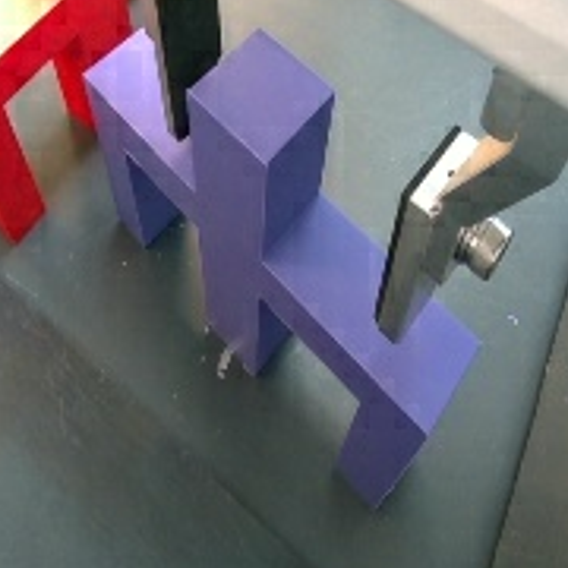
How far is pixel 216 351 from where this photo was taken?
0.711 ft

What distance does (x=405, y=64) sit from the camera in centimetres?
29.8

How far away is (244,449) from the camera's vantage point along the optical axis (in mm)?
200

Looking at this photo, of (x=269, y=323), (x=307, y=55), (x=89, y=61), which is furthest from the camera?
(x=307, y=55)

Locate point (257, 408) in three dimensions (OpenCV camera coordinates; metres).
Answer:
(-0.012, 0.040, 0.207)

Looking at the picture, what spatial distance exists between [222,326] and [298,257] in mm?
64

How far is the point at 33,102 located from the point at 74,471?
0.184m

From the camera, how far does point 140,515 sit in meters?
0.151

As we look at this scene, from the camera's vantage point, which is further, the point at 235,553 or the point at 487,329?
the point at 487,329

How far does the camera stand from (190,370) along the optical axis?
0.212 metres

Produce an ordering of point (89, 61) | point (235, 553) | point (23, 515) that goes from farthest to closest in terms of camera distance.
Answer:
point (89, 61), point (235, 553), point (23, 515)

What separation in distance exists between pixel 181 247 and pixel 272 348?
6.2 centimetres

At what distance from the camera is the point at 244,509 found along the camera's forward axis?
0.627ft

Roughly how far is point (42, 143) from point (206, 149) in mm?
158

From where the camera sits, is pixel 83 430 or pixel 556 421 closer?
pixel 83 430

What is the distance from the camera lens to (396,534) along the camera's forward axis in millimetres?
190

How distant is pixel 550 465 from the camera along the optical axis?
18.7cm

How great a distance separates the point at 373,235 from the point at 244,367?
8.4cm

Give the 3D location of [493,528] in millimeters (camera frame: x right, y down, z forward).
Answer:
(82, 72, 194)

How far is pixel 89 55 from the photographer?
0.228 metres

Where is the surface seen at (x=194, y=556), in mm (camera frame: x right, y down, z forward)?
(-28, 64, 149)

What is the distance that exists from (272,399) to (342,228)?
72 mm

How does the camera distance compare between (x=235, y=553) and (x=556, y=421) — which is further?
(x=556, y=421)
